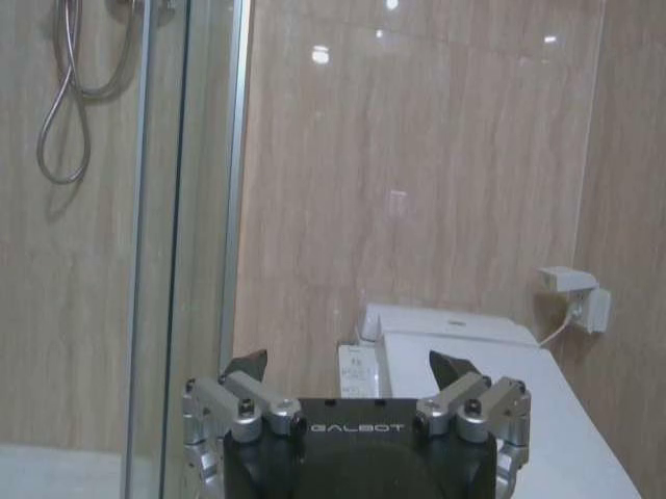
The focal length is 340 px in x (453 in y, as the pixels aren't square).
> How far back from the lens is the surface at (383, 82)? Report lengths in cm.
100 cm
> Please report the distance between the lens and the surface at (382, 122). Report lengths in cm.
101 cm
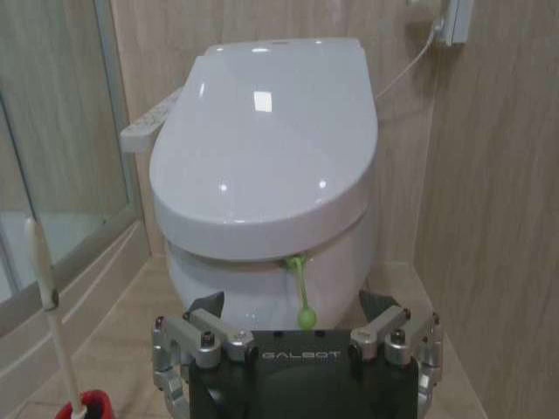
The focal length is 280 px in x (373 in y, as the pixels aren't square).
> How far back from the lens is the surface at (20, 53)? Report lengths in cm.
67 cm
> Please report the distance between the lens and the surface at (514, 232). Report lengths in cm.
55 cm
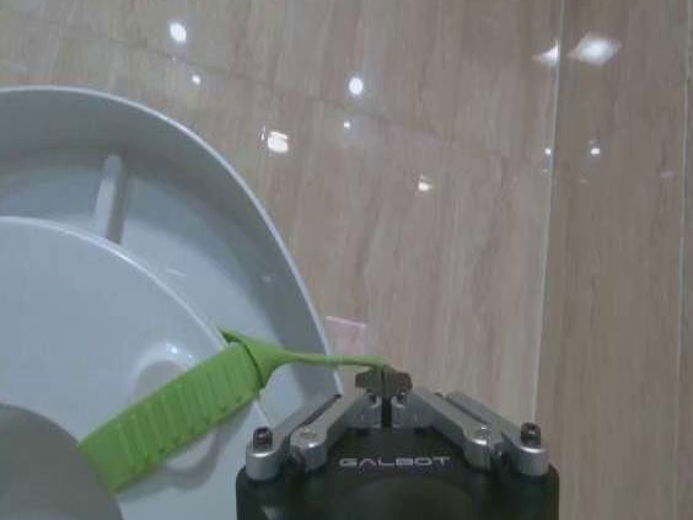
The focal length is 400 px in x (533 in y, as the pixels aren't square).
> How far back from the lens is the surface at (213, 108)? Report lengths in cm.
68 cm
> Please report the distance between the lens and the surface at (58, 269). Report lengths in cm.
18 cm
